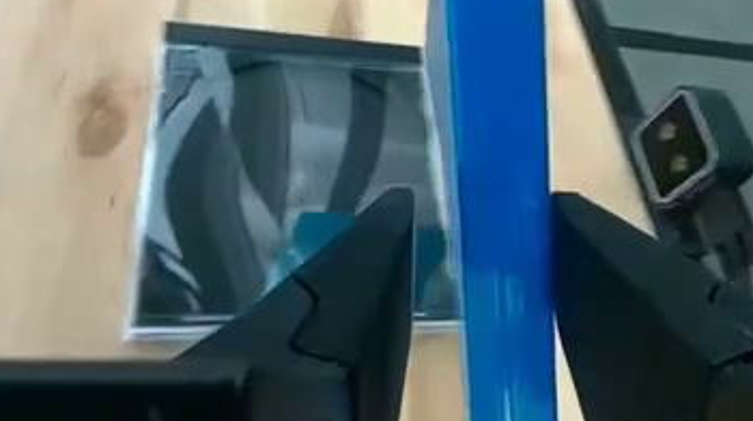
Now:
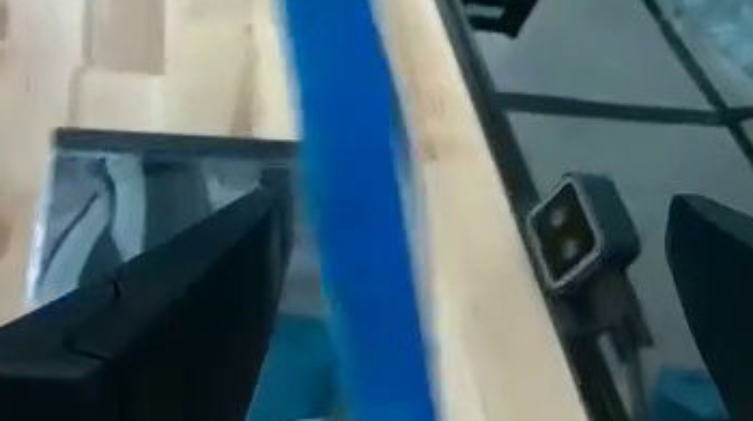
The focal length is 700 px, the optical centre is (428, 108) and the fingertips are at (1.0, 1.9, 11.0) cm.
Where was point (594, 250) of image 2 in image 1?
[707, 164]
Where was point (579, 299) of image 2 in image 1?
[685, 217]
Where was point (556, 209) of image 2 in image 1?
[665, 123]
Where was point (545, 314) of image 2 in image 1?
[651, 230]
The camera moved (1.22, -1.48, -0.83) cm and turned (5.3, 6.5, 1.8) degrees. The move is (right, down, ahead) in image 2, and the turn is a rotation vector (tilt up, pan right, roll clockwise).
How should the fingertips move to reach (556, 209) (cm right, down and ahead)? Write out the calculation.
In image 1: (665, 123)
Lens distortion: small
With the camera's turn undone = (665, 123) rotated by (-5.3, -6.5, -1.8) degrees = (582, 181)
Disparity in y = 181 − 209 = -28 px
Pixels from centre = 181 − 108 = 73 px
Depth = (focal length × move down − pixels from centre × move ahead) ÷ disparity = (700 × (-1.48) − 73 × (-0.83)) ÷ (-28) = (-1036 − (-60.59)) ÷ (-28) = -975.41 ÷ (-28) = 34.8 cm
Right of the camera = (x − centre x) × depth ÷ focal length = (556 − 428) × 34.8 ÷ 700 = 6.4 cm
Down from the camera = (y − centre y) × depth ÷ focal length = (209 − 108) × 34.8 ÷ 700 = 5.0 cm
Offset = (right, down, depth) − fingertips = (6.4, 5.0, 34.8) − (1.0, 1.9, 11.0) = (5.4, 3.1, 23.8) cm
Would the fingertips close on that exact spot? no
